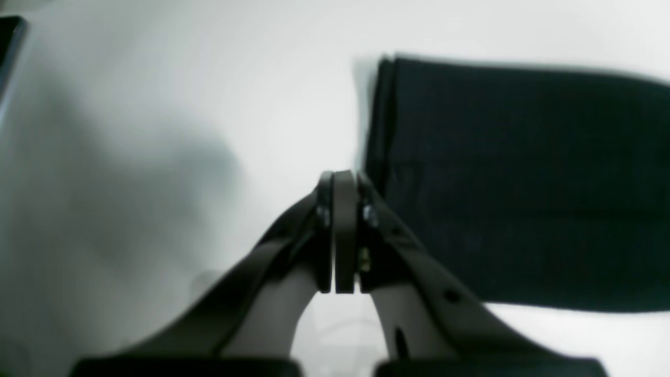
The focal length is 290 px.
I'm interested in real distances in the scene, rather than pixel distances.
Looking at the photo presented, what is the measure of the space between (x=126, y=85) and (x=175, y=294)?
0.168 metres

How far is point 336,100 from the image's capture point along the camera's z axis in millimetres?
221

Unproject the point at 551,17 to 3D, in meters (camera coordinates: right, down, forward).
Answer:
(0.160, -0.132, 0.212)

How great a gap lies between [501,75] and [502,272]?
0.154 metres

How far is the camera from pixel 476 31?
21.7 centimetres

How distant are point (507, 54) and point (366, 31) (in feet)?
0.357

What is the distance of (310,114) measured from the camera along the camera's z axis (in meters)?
0.220

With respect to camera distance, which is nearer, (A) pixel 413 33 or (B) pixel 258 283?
(B) pixel 258 283

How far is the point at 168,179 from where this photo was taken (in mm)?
217

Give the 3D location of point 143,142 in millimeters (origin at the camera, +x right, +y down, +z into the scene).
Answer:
(-153, -38, 219)

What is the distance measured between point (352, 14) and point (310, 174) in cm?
13.1

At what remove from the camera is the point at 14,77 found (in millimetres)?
235

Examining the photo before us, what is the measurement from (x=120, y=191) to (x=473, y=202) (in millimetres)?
272

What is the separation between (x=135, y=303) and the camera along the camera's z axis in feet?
0.689

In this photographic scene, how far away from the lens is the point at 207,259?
21.3 centimetres

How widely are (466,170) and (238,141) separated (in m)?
0.178

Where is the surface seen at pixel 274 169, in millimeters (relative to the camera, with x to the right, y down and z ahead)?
(-51, -17, 218)

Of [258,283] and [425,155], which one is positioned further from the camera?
[425,155]

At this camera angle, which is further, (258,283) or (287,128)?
(287,128)

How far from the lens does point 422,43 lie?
220 mm

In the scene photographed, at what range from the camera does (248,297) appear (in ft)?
0.200
